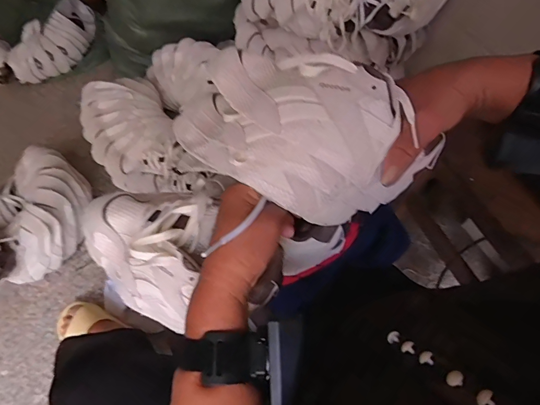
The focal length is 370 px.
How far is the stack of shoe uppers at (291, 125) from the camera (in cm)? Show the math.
Opposite edges: (219, 52), (432, 168)
True size ≈ 22.6 cm
Size in the image = sqrt((432 - 219)^2 + (168 - 52)^2) = 243 px
Distance = focal length * true size / size in the image = 370 * 22.6 / 243 = 34.4 cm
